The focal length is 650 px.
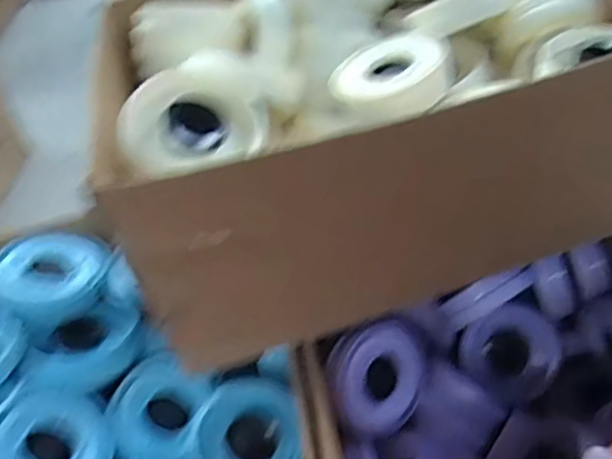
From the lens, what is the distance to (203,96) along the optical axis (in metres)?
0.662

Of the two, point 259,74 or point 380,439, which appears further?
point 380,439

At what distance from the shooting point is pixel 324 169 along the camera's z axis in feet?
1.813

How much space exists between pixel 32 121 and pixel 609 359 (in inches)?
60.99

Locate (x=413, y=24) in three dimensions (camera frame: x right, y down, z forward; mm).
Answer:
(130, -244, 759)

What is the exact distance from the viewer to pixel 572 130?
577 millimetres

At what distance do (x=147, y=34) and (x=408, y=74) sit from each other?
0.308 m

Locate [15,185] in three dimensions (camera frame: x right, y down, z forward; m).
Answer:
(-0.683, -0.109, 1.695)

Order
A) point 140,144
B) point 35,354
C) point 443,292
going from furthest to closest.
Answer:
point 35,354
point 443,292
point 140,144

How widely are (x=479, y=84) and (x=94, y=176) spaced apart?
1.382 ft

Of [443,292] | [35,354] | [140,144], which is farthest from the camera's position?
[35,354]

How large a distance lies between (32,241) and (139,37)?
0.312 metres

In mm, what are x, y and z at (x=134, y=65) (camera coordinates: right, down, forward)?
(-199, -197, 815)

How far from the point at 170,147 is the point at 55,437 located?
0.372 metres

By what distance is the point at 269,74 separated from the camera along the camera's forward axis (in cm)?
69.7

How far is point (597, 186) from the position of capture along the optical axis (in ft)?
2.144

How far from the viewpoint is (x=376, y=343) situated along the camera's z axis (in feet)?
2.576

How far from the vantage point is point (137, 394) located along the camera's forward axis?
0.847 m

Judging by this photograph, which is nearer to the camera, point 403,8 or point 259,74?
point 259,74

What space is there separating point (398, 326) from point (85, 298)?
0.398m

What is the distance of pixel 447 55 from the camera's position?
712 mm

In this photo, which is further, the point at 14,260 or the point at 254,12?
the point at 14,260

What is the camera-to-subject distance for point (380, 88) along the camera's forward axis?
73.1cm
